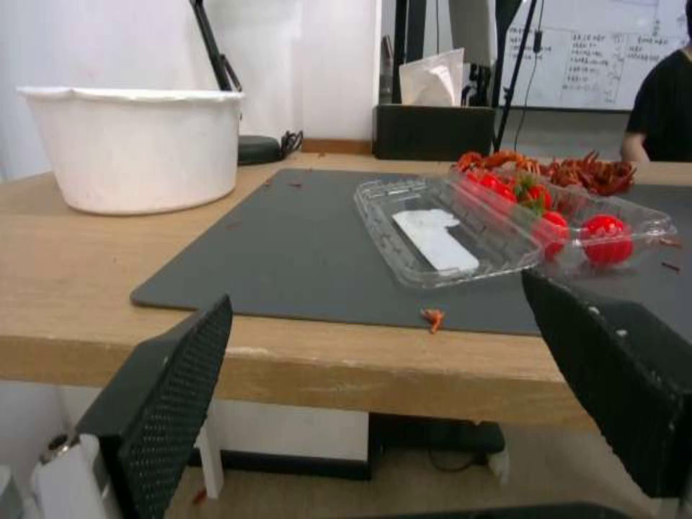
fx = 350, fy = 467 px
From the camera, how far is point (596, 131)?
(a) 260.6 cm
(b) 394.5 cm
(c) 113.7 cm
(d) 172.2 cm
(a)
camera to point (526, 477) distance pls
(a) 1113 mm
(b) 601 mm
(a)
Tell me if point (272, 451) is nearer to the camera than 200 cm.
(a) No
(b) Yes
(b)
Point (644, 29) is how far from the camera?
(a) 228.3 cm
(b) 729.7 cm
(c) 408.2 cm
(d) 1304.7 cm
(a)
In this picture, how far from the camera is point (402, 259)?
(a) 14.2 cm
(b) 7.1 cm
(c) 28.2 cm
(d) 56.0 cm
(c)
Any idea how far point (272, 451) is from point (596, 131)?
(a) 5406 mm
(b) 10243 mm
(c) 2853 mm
(c)
